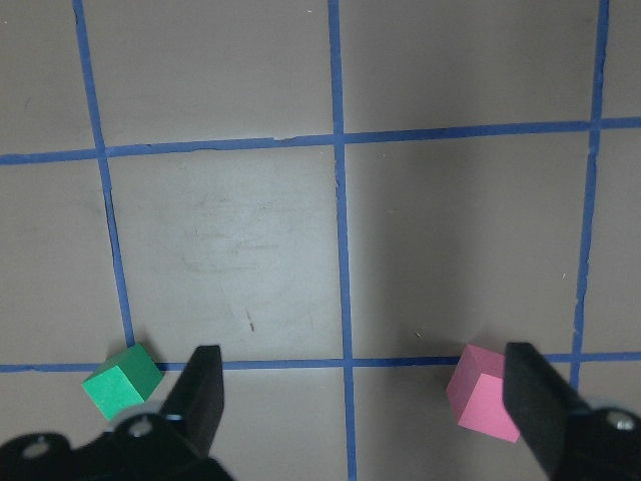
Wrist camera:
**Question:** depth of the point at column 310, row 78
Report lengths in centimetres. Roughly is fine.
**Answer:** The depth of the point at column 310, row 78 is 44 centimetres.

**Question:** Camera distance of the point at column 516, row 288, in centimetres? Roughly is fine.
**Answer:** Seen from the camera, the point at column 516, row 288 lies at a depth of 47 centimetres.

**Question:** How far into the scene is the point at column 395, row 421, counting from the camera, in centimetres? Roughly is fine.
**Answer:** In camera coordinates, the point at column 395, row 421 has a depth of 52 centimetres.

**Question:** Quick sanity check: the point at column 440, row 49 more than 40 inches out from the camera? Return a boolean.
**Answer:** False

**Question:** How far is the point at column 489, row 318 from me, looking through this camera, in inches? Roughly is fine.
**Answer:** The point at column 489, row 318 has a depth from the camera of 19 inches.

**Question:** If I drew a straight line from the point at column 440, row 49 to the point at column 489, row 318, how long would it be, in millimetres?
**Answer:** The estimated distance from the point at column 489, row 318 to the point at column 440, row 49 is 269 millimetres.

